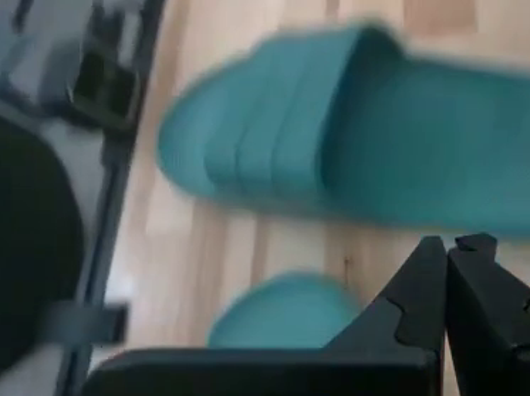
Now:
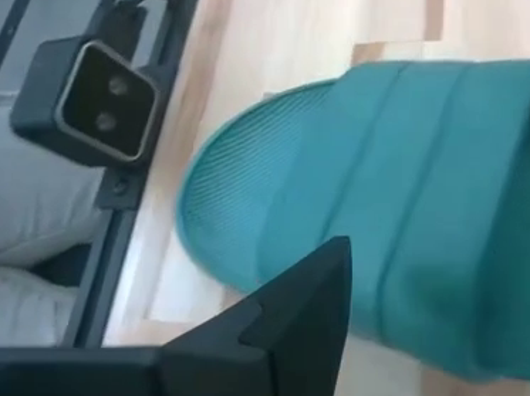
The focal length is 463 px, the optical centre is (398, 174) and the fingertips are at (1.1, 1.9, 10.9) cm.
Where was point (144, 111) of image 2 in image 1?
[128, 89]
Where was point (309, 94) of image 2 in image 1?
[235, 69]
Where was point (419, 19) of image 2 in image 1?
[323, 0]
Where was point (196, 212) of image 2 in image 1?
[170, 151]
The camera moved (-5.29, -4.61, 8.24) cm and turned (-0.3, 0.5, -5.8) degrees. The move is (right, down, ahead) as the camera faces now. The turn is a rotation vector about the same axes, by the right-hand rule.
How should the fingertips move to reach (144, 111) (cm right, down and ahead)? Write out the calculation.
Match in image 1: (128, 89)
Lens distortion: small
With the camera's turn undone = (128, 89) rotated by (0.3, -0.5, 5.8) degrees = (132, 59)
Disparity in y = 59 − 111 = -52 px
Pixels from centre = 59 − 174 = -115 px
Depth = (focal length × move down − pixels from centre × move ahead) ÷ disparity = (463 × (-4.61) − (-115) × 8.24) ÷ (-52) = (-2134.43 − (-947.6)) ÷ (-52) = -1186.83 ÷ (-52) = 22.8 cm
Right of the camera = (x − centre x) × depth ÷ focal length = (144 − 398) × 22.8 ÷ 463 = -12.5 cm
Down from the camera = (y − centre y) × depth ÷ focal length = (111 − 174) × 22.8 ÷ 463 = -3.1 cm
From the fingertips = (right, down, depth) − fingertips = (-12.5, -3.1, 22.8) − (1.1, 1.9, 10.9) = (-13.6, -5.0, 11.9) cm
Between the fingers? no
